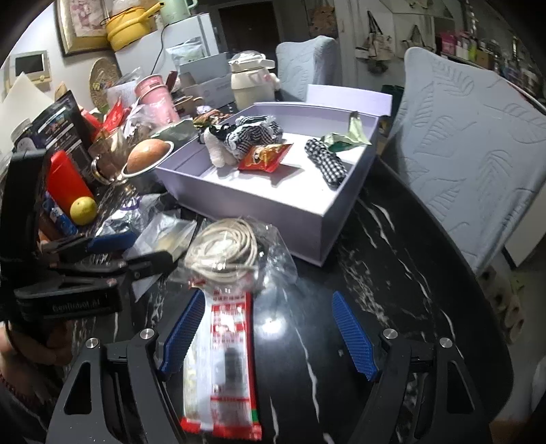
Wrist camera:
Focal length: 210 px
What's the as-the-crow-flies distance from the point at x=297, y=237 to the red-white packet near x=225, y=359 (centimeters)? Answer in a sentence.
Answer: The real-world distance between the point at x=297, y=237 and the red-white packet near x=225, y=359 is approximately 10.7 cm.
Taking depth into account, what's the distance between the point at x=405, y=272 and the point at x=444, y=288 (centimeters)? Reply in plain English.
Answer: Straight-line distance, the point at x=405, y=272 to the point at x=444, y=288: 4.5 cm.
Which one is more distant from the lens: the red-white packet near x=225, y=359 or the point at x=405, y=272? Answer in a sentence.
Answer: Of the red-white packet near x=225, y=359 and the point at x=405, y=272, the camera is farther from the point at x=405, y=272.
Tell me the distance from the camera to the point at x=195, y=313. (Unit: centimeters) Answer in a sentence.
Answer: The point at x=195, y=313 appears at a camera distance of 10.0 cm.
